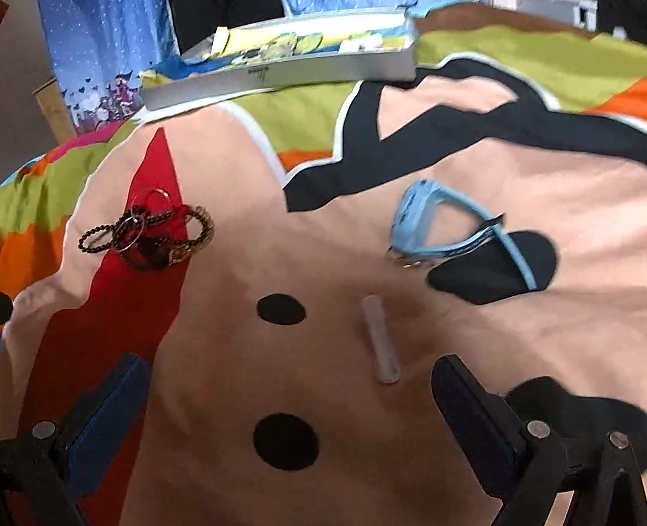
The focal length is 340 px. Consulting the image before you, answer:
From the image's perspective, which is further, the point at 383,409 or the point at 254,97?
the point at 254,97

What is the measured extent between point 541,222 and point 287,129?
0.241 metres

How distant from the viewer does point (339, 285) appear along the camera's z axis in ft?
0.727

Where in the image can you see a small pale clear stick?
[382, 340]

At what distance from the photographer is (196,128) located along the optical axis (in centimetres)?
34.6

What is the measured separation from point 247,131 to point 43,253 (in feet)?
0.958

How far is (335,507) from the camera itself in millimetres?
116

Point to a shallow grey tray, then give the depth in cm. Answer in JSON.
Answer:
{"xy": [280, 79], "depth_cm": 32.2}

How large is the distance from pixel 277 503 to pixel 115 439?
3.21 inches

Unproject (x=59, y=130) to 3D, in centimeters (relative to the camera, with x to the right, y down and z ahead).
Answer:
(-137.1, -70.9, 127.4)

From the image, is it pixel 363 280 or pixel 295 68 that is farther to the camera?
pixel 295 68

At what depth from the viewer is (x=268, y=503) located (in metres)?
0.118

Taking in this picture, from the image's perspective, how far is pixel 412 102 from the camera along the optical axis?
283 mm

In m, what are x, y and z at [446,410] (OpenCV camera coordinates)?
(0.040, 0.046, 0.095)

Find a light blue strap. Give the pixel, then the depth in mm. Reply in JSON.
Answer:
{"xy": [451, 233], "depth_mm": 235}

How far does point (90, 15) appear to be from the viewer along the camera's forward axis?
2.591 ft

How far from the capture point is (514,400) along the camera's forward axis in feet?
0.397

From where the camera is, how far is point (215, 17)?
86.3 cm

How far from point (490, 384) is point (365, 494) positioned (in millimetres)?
73

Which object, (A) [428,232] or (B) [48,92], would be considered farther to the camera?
(B) [48,92]
